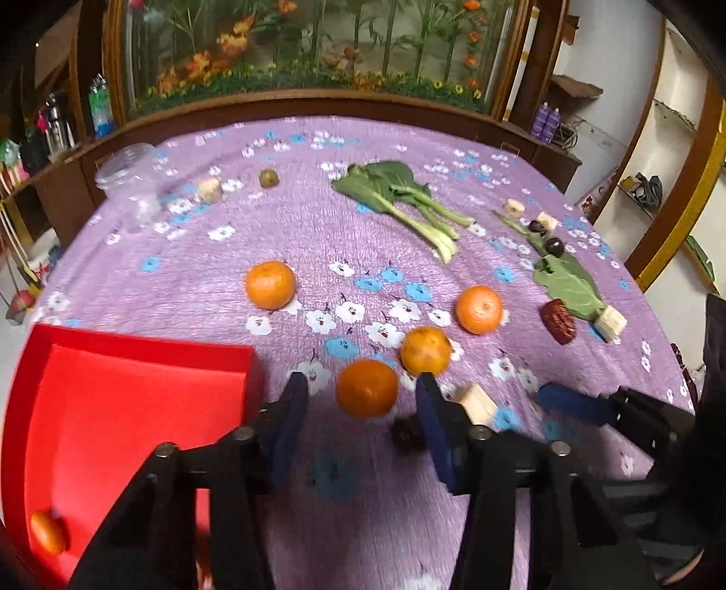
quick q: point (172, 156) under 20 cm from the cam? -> no
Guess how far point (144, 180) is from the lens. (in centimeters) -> 20.7 cm
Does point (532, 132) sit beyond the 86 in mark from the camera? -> no
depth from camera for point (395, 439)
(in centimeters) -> 14.5 cm
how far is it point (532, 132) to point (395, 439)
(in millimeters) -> 1591 mm
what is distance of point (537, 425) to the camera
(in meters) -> 0.159 m
